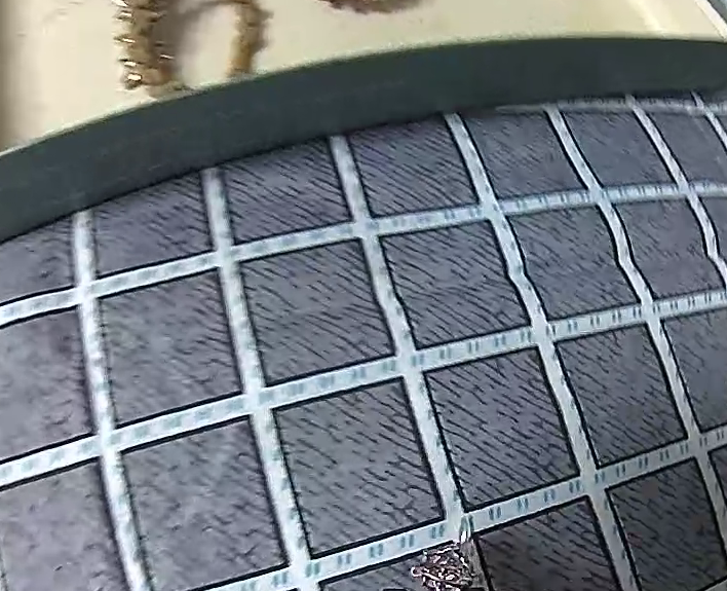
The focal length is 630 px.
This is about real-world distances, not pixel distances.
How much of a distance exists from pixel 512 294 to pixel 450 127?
0.061m

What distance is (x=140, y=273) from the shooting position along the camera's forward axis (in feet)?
0.545

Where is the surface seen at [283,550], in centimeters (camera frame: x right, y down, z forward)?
(-2.0, 5.9, 14.0)

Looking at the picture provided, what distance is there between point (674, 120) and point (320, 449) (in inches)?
7.19

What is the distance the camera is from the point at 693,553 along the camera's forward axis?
0.496 feet

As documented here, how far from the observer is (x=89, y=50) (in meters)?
0.196

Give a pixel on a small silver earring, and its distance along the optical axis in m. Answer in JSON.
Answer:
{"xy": [445, 573], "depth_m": 0.120}

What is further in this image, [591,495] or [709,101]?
[709,101]

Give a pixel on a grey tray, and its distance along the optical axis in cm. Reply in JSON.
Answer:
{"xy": [327, 103], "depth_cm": 18.1}

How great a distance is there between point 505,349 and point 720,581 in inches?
3.69

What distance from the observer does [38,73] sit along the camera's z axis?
19.1cm

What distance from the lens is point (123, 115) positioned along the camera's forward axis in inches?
5.97

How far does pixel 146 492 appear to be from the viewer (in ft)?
0.467

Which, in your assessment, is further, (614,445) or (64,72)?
(64,72)

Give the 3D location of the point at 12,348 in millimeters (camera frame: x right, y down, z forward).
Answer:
(-95, 9, 153)

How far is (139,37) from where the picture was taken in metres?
0.195

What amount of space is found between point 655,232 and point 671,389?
0.055 m

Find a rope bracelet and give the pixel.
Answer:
[193, 21]

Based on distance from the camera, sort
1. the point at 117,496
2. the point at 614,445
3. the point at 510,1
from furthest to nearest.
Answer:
the point at 510,1 > the point at 614,445 > the point at 117,496

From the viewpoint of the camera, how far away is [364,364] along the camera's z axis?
0.162 m
